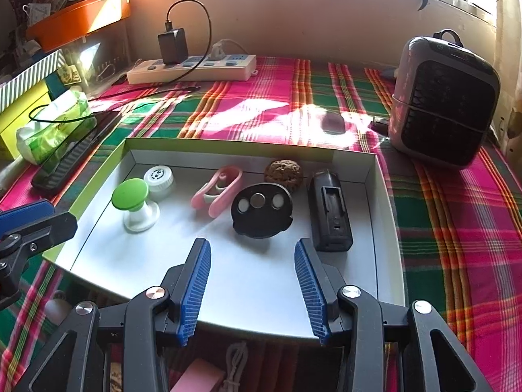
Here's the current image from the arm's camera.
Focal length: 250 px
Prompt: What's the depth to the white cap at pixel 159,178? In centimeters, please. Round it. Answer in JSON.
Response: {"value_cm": 21}

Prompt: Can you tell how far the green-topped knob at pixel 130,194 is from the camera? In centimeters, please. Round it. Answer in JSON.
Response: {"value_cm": 18}

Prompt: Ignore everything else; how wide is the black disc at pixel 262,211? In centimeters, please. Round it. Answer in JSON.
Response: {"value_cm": 5}

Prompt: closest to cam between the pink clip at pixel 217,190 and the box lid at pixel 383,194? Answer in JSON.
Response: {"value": "box lid"}

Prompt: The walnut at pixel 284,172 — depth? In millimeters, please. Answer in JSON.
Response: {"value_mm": 192}

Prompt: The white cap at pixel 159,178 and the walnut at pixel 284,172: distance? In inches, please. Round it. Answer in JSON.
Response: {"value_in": 4}

